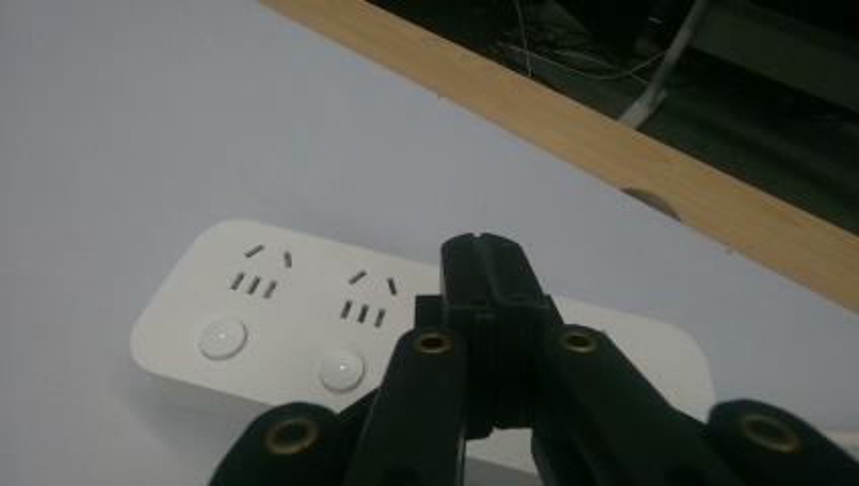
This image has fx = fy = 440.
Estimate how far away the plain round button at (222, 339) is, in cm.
14.0
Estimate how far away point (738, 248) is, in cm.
26.6
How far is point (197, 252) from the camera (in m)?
0.166
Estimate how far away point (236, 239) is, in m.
0.172
